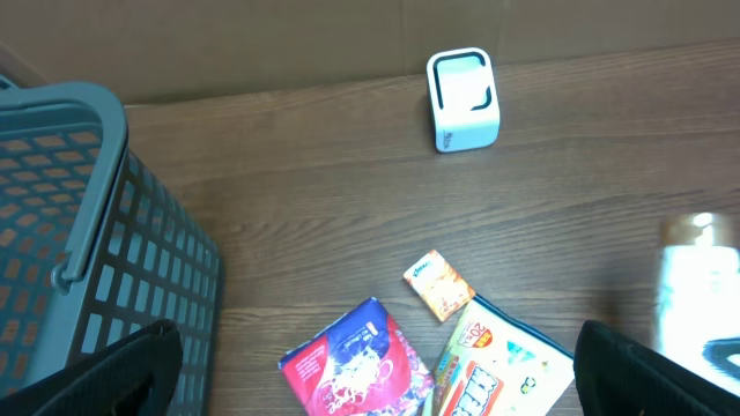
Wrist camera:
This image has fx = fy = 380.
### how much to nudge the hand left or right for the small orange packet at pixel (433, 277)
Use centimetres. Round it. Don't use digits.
Eight centimetres right.

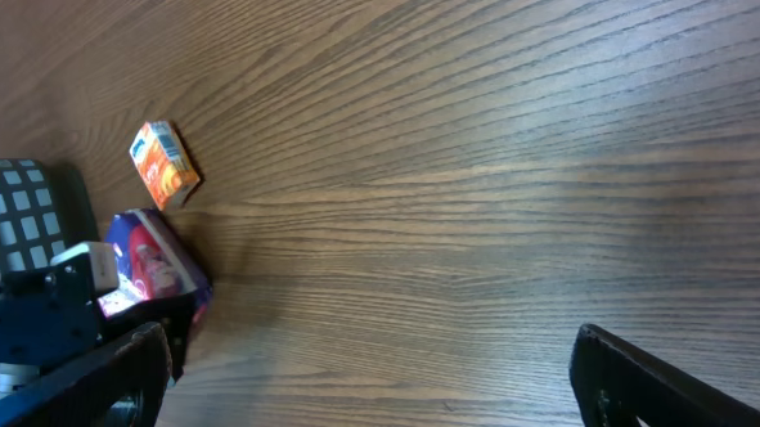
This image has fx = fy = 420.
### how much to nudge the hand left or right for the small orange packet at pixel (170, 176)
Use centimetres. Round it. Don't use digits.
Nineteen centimetres left.

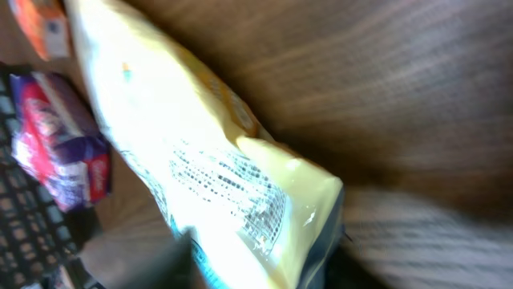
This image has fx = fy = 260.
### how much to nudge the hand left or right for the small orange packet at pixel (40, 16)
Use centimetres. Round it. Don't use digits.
Nineteen centimetres left.

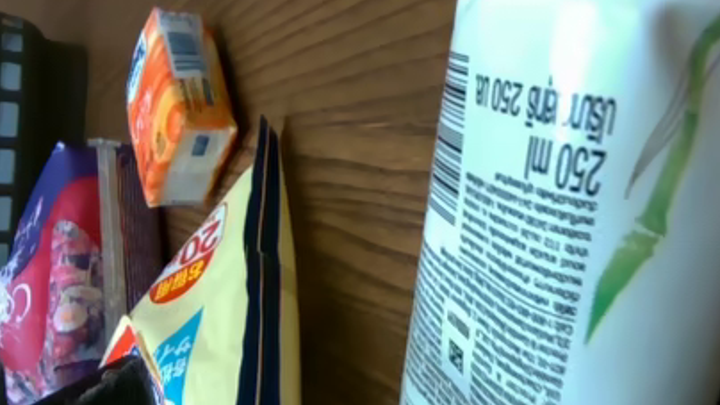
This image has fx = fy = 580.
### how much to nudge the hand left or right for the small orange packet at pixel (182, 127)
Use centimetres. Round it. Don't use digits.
Ten centimetres left.

